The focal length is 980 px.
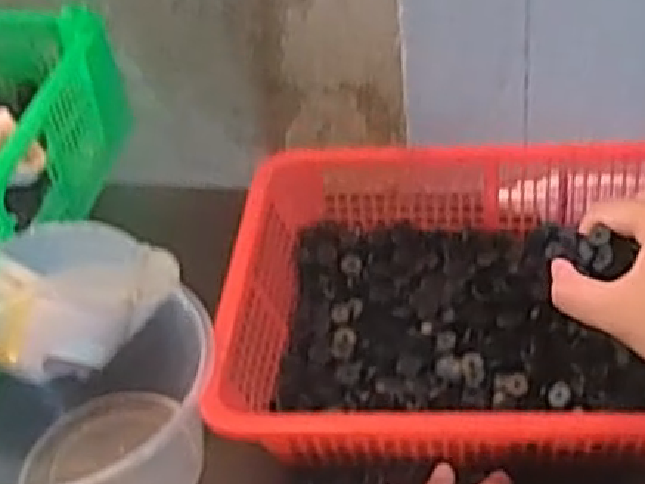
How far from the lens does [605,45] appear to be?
23.81 inches

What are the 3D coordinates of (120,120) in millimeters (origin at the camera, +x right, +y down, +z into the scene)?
(-156, -94, 772)

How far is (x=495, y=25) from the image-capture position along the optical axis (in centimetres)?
61.2

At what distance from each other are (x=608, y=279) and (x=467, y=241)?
16.4 cm

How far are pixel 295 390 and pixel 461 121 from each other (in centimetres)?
22.8

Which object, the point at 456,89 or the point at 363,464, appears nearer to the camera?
the point at 363,464

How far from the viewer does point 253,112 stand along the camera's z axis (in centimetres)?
82.8

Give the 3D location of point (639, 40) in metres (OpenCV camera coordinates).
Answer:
(0.198, -0.126, 0.597)

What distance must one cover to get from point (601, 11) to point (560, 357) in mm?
218

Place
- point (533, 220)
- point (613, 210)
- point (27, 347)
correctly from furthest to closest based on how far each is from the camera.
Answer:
point (533, 220)
point (27, 347)
point (613, 210)

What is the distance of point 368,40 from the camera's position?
76.1 centimetres

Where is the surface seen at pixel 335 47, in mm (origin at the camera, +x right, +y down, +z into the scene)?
(11, -153, 772)

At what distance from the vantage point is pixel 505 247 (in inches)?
24.37

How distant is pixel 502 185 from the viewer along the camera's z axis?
628 millimetres

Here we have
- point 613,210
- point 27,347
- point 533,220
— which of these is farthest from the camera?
point 533,220

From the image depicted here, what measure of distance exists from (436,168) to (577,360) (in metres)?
0.165

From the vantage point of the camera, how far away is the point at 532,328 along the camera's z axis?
560mm

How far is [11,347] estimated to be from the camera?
56.4cm

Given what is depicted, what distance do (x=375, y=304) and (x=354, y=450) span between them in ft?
0.373

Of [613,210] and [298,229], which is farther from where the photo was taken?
[298,229]

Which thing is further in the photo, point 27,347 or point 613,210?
point 27,347

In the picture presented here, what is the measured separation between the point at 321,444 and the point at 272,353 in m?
0.081

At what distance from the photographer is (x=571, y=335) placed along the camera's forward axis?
55.2cm
